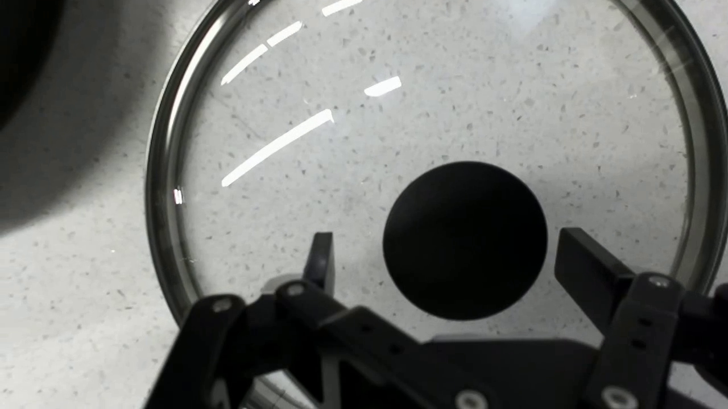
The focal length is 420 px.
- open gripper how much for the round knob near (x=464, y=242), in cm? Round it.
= 6
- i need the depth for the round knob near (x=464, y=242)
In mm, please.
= 152
